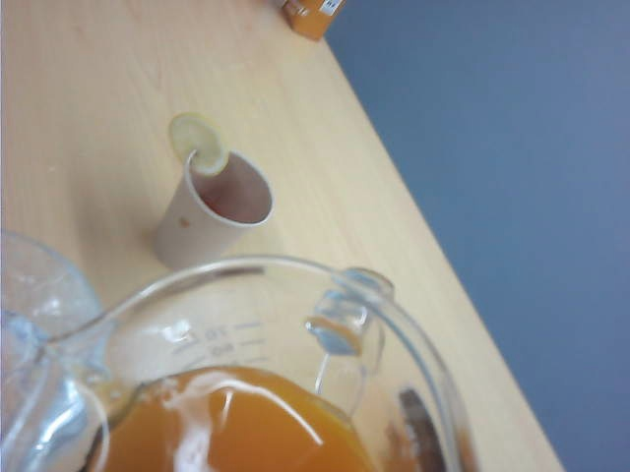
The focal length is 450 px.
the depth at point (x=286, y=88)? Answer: 66.5 cm
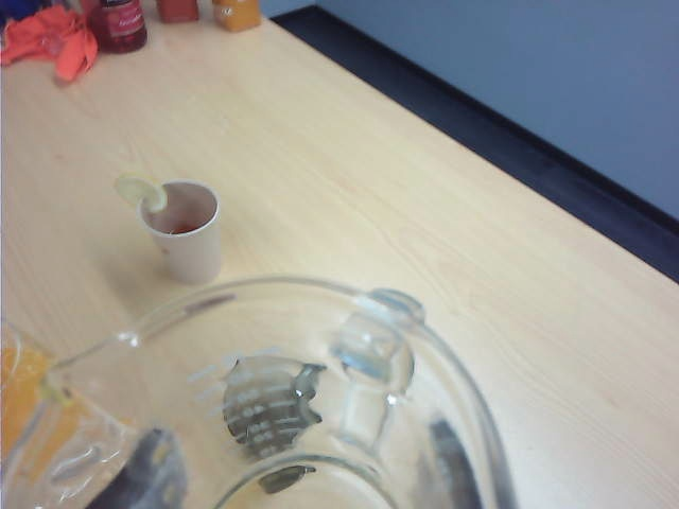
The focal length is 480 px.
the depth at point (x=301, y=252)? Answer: 55.3 cm
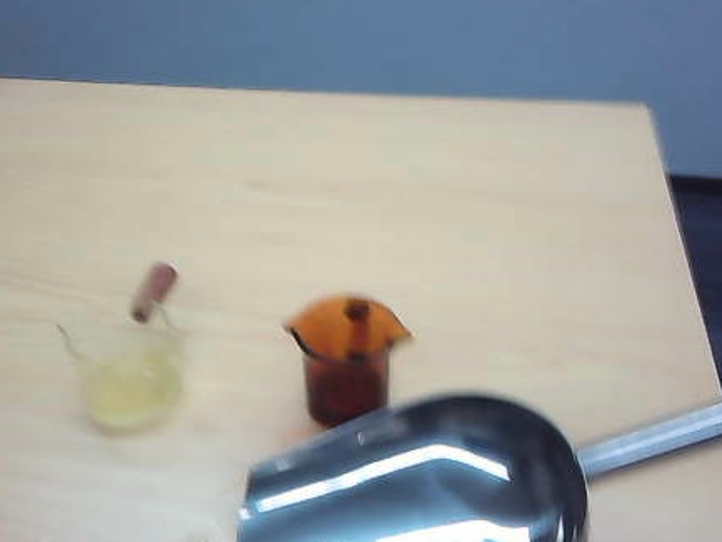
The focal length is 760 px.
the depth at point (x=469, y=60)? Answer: 181.2 cm
